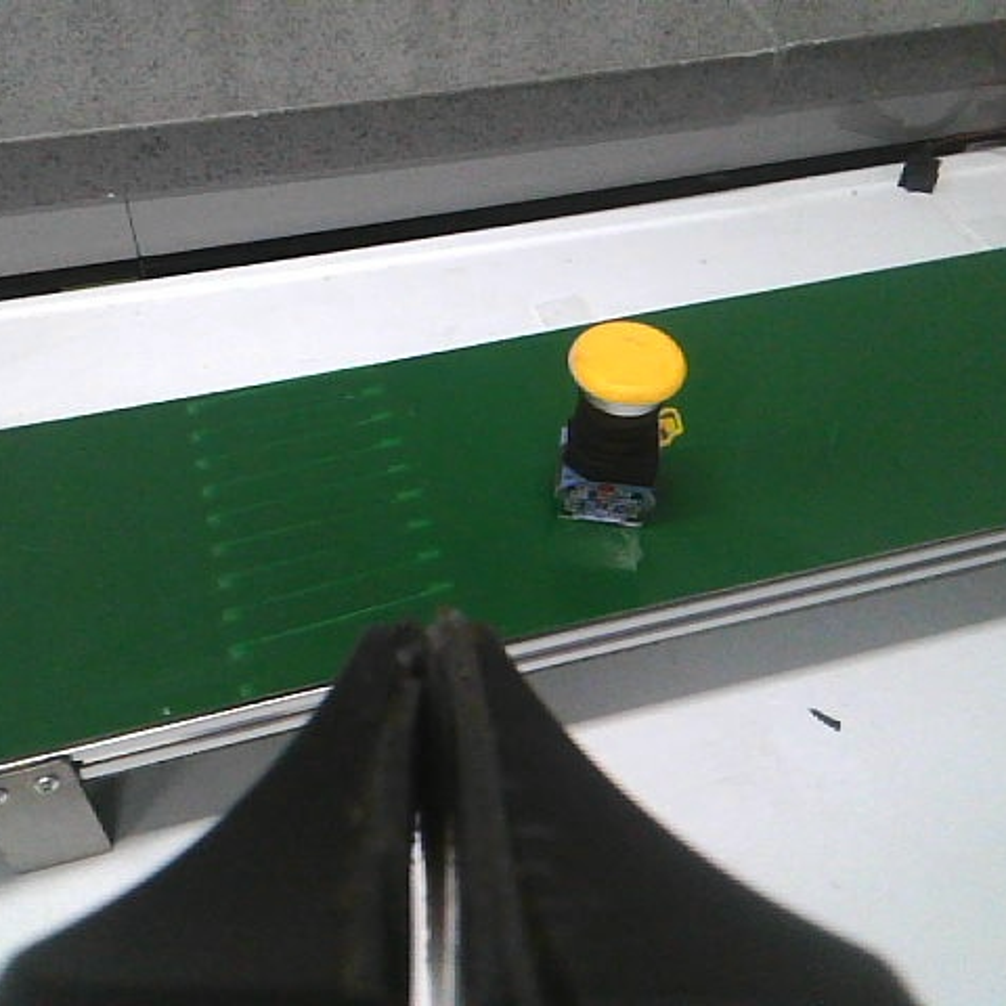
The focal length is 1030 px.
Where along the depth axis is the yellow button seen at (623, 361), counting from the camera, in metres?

approximately 0.34 metres

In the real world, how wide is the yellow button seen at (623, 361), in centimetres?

approximately 4 centimetres

